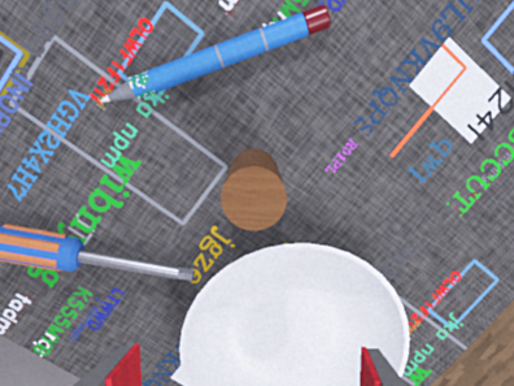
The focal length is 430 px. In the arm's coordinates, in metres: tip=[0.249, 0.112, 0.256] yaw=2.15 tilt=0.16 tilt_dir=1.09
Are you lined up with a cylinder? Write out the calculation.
Cylinder: at (253, 191)
Spot straight below the gripper: (253, 216)
Error right in the picture ~ 0.001 m
Error up in the picture ~ 0.033 m
Picture right, in the arm's axes = (cos(yaw), sin(yaw)) = (cos(2.15), sin(2.15)) = (-0.547, 0.837)
Picture up, in the arm's axes = (-sin(yaw), cos(yaw)) = (-0.837, -0.547)
Move = error right * picture right + error up * picture up = 0.001 * (-0.547, 0.837) + 0.033 * (-0.837, -0.547) = (-0.028, -0.017) m
New position = tip + move = (0.249, 0.112) + (-0.028, -0.017) = (0.221, 0.095) m
Distance to move = sqrt((-0.028)**2 + (-0.017)**2) = 0.033 m
Lined up (within 0.02 m)? 0.033 >= 0.02, so no
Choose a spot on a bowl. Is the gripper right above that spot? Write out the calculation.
Bowl: at (290, 342)
Spot straight below the gripper: (253, 216)
Error right in the picture ~ 0.026 m
Error up in the picture ~ -0.092 m
Picture right, in the arm's axes = (cos(yaw), sin(yaw)) = (cos(2.15), sin(2.15)) = (-0.547, 0.837)
Picture up, in the arm's axes = (-sin(yaw), cos(yaw)) = (-0.837, -0.547)
Move = error right * picture right + error up * picture up = 0.026 * (-0.547, 0.837) + (-0.092) * (-0.837, -0.547) = (0.063, 0.072) m
New position = tip + move = (0.249, 0.112) + (0.063, 0.072) = (0.312, 0.184) m
Distance to move = sqrt(0.063**2 + 0.072**2) = 0.096 m
Lined up (within 0.02 m)? 0.096 >= 0.02, so no
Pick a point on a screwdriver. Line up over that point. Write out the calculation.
Screwdriver: at (66, 254)
Spot straight below the gripper: (253, 216)
Error right in the picture ~ -0.113 m
Error up in the picture ~ -0.017 m
Picture right, in the arm's axes = (cos(yaw), sin(yaw)) = (cos(2.15), sin(2.15)) = (-0.547, 0.837)
Picture up, in the arm's axes = (-sin(yaw), cos(yaw)) = (-0.837, -0.547)
Move = error right * picture right + error up * picture up = -0.113 * (-0.547, 0.837) + (-0.017) * (-0.837, -0.547) = (0.076, -0.085) m
New position = tip + move = (0.249, 0.112) + (0.076, -0.085) = (0.325, 0.027) m
Distance to move = sqrt(0.076**2 + (-0.085)**2) = 0.114 m
Lined up before the move (within 0.02 m)? 0.114 >= 0.02, so no
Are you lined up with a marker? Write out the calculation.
Marker: at (222, 55)
Spot straight below the gripper: (253, 216)
Error right in the picture ~ -0.016 m
Error up in the picture ~ 0.098 m
Picture right, in the arm's axes = (cos(yaw), sin(yaw)) = (cos(2.15), sin(2.15)) = (-0.547, 0.837)
Picture up, in the arm's axes = (-sin(yaw), cos(yaw)) = (-0.837, -0.547)
Move = error right * picture right + error up * picture up = -0.016 * (-0.547, 0.837) + 0.098 * (-0.837, -0.547) = (-0.073, -0.067) m
New position = tip + move = (0.249, 0.112) + (-0.073, -0.067) = (0.176, 0.045) m
Distance to move = sqrt((-0.073)**2 + (-0.067)**2) = 0.099 m
Lined up (within 0.02 m)? 0.099 >= 0.02, so no
